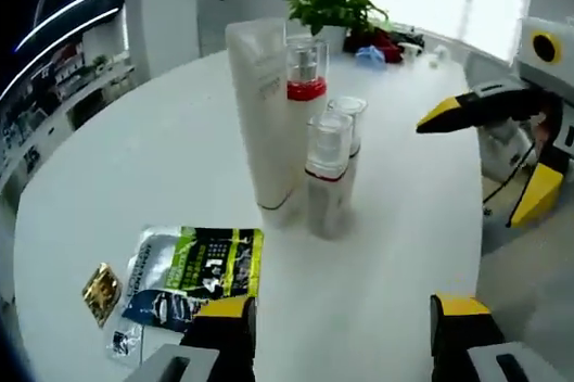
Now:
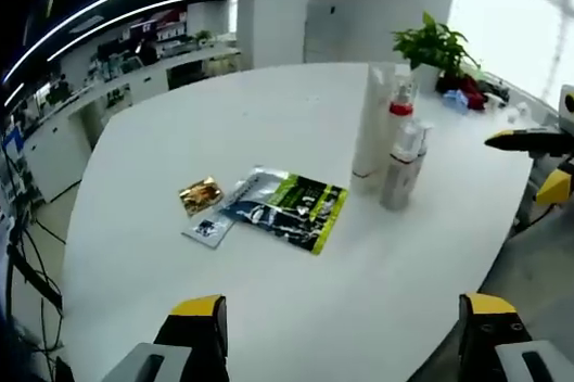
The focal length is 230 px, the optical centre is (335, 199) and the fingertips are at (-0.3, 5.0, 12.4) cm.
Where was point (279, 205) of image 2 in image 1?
[181, 286]
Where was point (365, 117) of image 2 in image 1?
[247, 122]
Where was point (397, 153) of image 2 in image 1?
[316, 168]
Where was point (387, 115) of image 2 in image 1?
[287, 104]
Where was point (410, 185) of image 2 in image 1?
[346, 197]
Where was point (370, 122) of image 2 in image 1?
[257, 126]
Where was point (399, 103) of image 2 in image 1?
[302, 81]
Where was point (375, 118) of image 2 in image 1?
[264, 117]
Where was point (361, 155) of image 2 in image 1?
[262, 180]
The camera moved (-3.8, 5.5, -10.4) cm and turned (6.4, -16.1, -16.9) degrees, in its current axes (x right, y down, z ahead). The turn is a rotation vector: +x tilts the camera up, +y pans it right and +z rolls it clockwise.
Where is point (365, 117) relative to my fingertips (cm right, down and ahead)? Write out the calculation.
In image 1: (247, 122)
Lens distortion: too large to triangulate
Depth by eye: about 25.7 cm
Right of the camera: about 3.4 cm
Down from the camera: about -9.7 cm
Offset = (right, down, depth) - fingertips = (3.4, -9.7, 25.7) - (-0.3, 5.0, 12.4) = (3.7, -14.7, 13.3) cm
Between the fingers? no
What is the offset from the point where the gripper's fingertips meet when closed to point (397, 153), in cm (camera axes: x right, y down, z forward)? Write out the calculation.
In image 1: (316, 168)
Lens distortion: small
Without the rotation = (316, 168) rotated by (-6.4, 16.1, 16.9) degrees = (387, 199)
Parallax in y = 199 - 153 = 46 px
Pixels from centre = 199 - 199 = 0 px
Depth = (focal length * move down - pixels from centre * move ahead) / parallax = (230 * 5.5 - 0 * (-10.4)) / 46 = (1265 - 0) / 46 = 1265 / 46 = 27.5 cm
Right of the camera: about 7.6 cm
Down from the camera: about -5.7 cm
Offset = (right, down, depth) - fingertips = (7.6, -5.7, 27.5) - (-0.3, 5.0, 12.4) = (7.9, -10.7, 15.1) cm
Between the fingers? no
